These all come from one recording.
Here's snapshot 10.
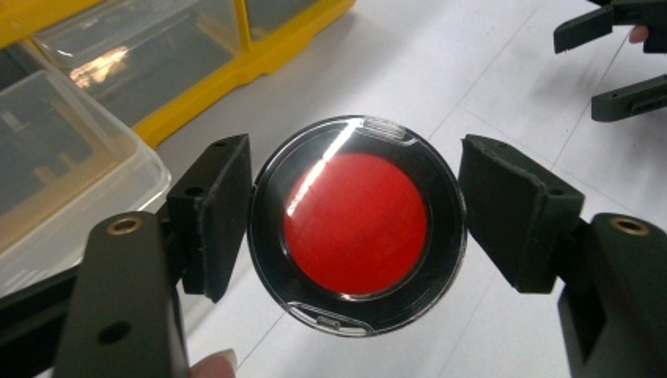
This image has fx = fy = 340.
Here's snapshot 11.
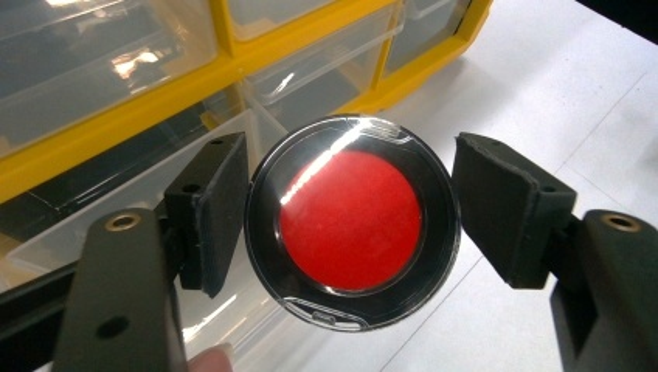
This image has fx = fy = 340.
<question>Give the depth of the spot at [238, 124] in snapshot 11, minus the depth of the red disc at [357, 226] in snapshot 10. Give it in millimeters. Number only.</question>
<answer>80</answer>
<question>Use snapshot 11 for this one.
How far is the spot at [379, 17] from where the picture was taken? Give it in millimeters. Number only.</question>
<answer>205</answer>
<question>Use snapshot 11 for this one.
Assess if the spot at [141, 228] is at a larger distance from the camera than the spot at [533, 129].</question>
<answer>no</answer>
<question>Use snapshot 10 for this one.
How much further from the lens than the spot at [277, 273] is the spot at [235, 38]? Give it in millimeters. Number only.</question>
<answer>169</answer>
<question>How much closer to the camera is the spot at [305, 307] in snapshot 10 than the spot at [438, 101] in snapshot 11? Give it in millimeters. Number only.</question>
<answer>238</answer>
